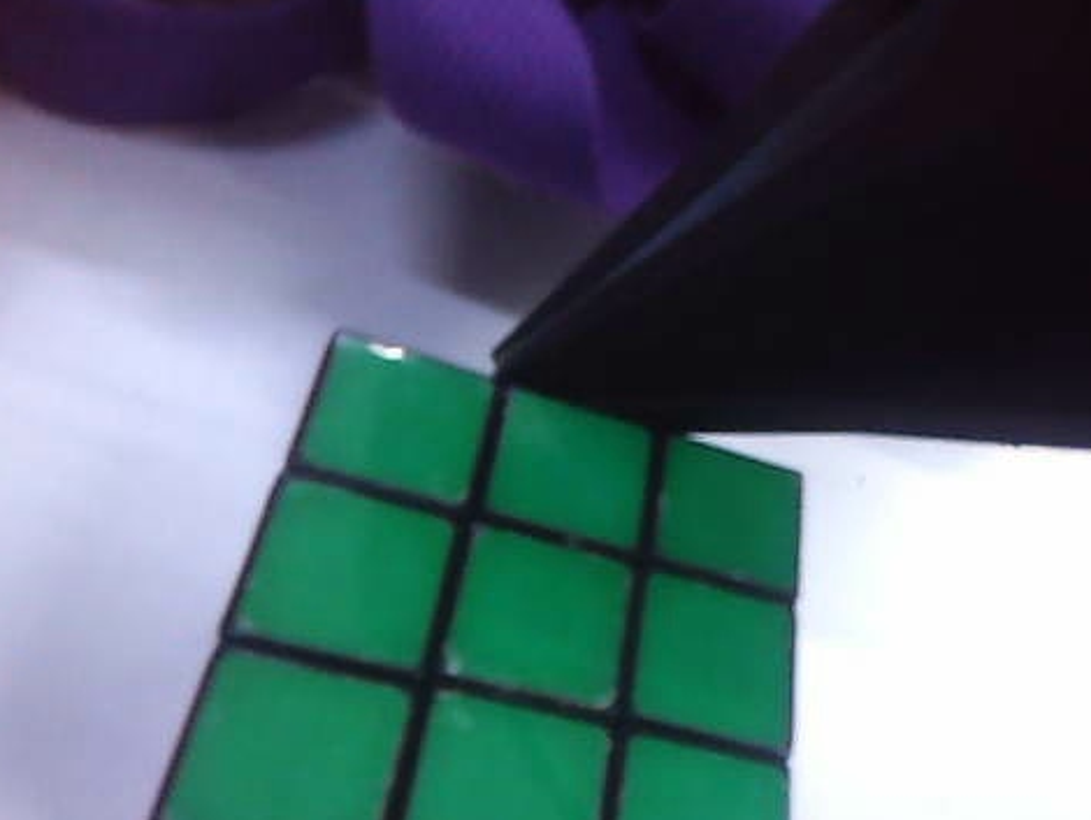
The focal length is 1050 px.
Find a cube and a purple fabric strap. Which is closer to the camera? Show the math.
Cube: pixel (490, 723), depth ≈ 9.5 cm
Purple fabric strap: pixel (542, 89), depth ≈ 15.4 cm
Depths: 9.5 < 15.4
Answer: cube
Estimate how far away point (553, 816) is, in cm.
9.3
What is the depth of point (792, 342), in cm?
11.2
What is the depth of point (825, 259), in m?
0.106
